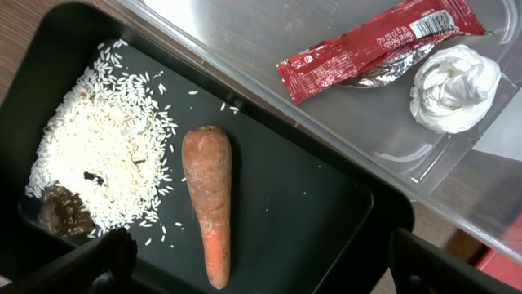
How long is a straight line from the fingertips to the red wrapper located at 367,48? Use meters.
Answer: 0.15m
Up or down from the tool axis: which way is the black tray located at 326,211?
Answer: down
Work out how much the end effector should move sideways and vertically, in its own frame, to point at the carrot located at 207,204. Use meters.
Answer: left 0.04m and down 0.04m
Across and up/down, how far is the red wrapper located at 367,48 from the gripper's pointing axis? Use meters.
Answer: right 0.07m and up 0.05m
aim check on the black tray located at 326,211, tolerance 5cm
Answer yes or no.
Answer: no
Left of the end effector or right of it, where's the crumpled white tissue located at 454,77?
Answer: right
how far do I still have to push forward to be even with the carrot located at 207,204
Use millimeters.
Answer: 77mm
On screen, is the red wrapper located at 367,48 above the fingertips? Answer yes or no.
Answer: yes
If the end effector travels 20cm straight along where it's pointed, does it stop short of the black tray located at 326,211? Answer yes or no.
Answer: no
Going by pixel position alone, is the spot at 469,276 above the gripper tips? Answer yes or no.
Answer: no
